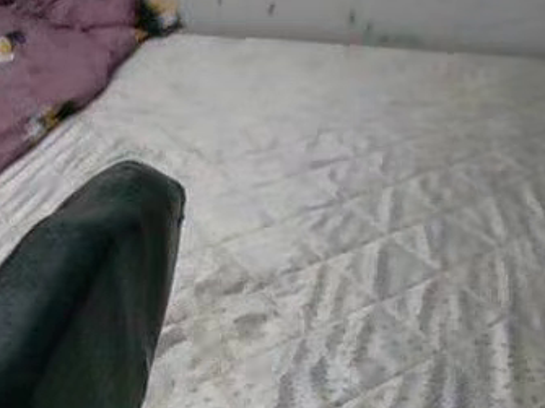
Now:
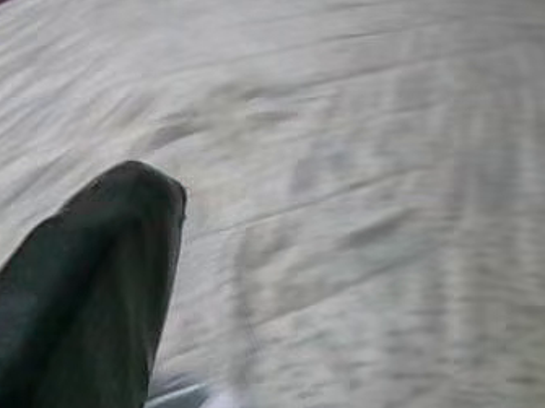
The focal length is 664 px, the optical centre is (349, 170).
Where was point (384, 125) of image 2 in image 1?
[362, 321]
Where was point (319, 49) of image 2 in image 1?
[299, 223]
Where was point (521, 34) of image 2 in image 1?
[490, 189]
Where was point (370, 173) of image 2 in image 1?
[349, 385]
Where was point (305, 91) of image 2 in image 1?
[286, 281]
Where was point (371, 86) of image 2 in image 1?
[349, 270]
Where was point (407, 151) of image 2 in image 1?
[384, 354]
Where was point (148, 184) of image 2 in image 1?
on the gripper
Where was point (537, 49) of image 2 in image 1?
[506, 208]
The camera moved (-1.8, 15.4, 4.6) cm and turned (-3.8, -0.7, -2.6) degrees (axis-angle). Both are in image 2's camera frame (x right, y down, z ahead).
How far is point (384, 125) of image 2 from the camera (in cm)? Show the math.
In image 1: (362, 321)
Lens distortion: small
Corrected for the turn = (362, 321) rotated by (3.8, 0.7, 2.6) degrees = (364, 276)
Parallax in y = 276 - 125 = 151 px
Pixels from centre = 276 - 170 = 106 px
Depth = (focal length * move down - pixels from centre * move ahead) / parallax = (664 * 15.4 - 106 * 4.6) / 151 = (10225.6 - 487.6) / 151 = 9738 / 151 = 64.5 cm
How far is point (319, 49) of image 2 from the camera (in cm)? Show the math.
In image 1: (299, 223)
Lens distortion: small
Corrected for the turn = (299, 223) rotated by (3.8, 0.7, 2.6) degrees = (306, 177)
Parallax in y = 177 - 49 = 128 px
Pixels from centre = 177 - 170 = 7 px
Depth = (focal length * move down - pixels from centre * move ahead) / parallax = (664 * 15.4 - 7 * 4.6) / 128 = (10225.6 - 32.2) / 128 = 10193.4 / 128 = 79.6 cm
